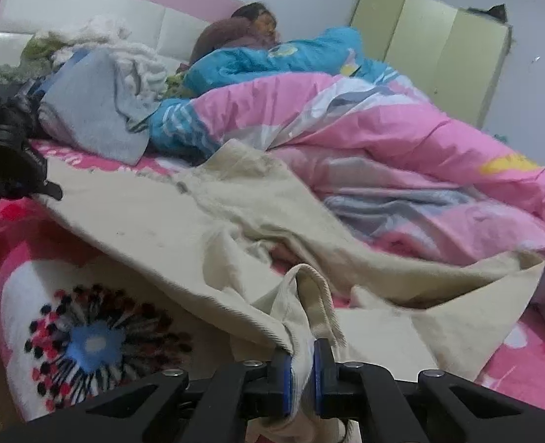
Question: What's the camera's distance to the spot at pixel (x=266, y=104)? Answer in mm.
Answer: about 697 millimetres

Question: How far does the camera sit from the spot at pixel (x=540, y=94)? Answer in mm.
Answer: about 1885 millimetres

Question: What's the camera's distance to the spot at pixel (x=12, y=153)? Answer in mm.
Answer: about 238 millimetres

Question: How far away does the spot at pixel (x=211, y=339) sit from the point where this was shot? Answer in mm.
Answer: about 266 millimetres

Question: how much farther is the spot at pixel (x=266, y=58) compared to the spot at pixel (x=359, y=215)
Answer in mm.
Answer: about 266 millimetres

